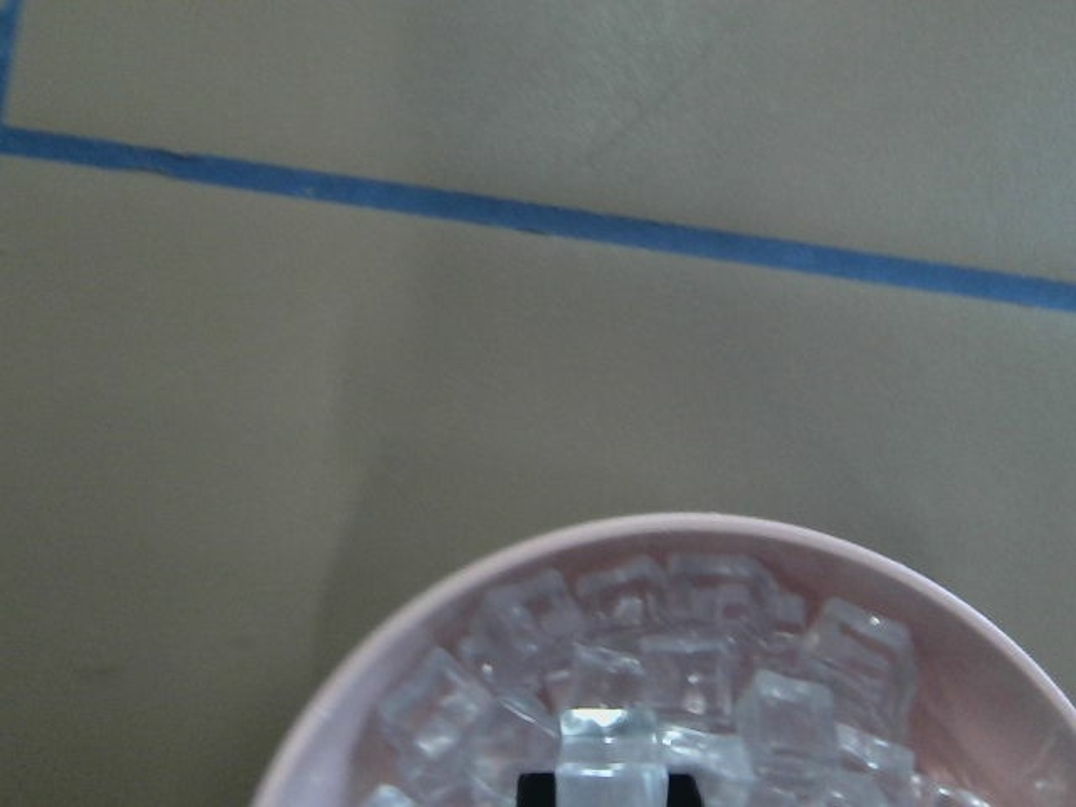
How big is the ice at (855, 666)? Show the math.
Real size ≈ 3.0 cm
Edge pixels: (802, 645), (913, 689)
Apparent size = √((913 - 802)² + (689 - 645)²) = 119 px
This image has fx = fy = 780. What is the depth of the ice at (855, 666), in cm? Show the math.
Depth = focal length · real size / apparent size = 780 · 3.0 / 119 = 19.7 cm
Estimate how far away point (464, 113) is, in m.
0.269
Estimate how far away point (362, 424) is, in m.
0.264
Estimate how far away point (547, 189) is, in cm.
26.8
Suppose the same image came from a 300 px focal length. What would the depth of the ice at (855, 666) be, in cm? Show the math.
Depth = focal length · real size / apparent size = 300 · 3.0 / 119 = 7.6 cm
